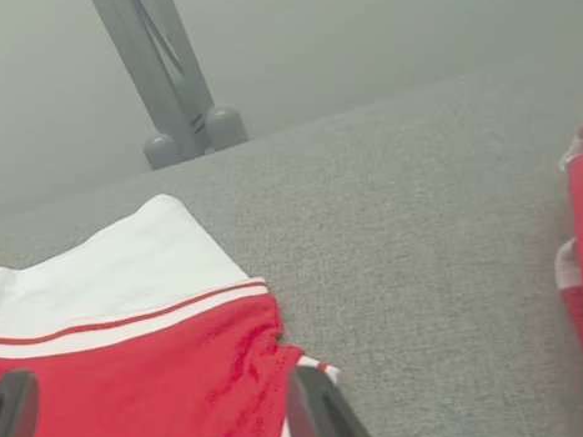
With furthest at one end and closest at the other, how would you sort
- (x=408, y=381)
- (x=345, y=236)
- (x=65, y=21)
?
1. (x=65, y=21)
2. (x=345, y=236)
3. (x=408, y=381)

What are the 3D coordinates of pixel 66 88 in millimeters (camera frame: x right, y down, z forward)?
(-242, -143, 646)

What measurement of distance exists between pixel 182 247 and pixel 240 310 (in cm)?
6.8

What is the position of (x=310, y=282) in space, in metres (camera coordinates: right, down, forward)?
(0.007, 0.027, 0.263)

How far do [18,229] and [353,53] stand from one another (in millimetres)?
401

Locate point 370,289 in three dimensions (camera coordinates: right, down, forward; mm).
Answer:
(30, 28, 252)

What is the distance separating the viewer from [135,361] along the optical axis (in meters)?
0.247

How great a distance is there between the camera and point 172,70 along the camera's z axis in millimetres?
663

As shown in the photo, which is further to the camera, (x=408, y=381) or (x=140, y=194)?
(x=140, y=194)

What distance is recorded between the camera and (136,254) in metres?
0.313

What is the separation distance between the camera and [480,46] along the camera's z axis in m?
0.662

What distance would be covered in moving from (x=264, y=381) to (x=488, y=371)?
73mm

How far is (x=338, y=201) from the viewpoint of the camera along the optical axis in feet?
0.995

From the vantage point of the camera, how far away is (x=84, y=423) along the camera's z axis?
0.229m

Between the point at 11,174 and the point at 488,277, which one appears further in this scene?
the point at 11,174

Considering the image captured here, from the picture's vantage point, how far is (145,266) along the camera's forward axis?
11.83 inches

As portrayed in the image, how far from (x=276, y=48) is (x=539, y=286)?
0.470 meters

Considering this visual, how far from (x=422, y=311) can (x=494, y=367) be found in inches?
1.31

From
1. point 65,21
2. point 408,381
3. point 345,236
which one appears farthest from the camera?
point 65,21

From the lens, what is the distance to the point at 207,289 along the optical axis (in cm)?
27.0

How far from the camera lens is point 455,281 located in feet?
0.806

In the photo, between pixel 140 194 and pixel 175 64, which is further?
pixel 175 64

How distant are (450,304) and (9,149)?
1.963 feet
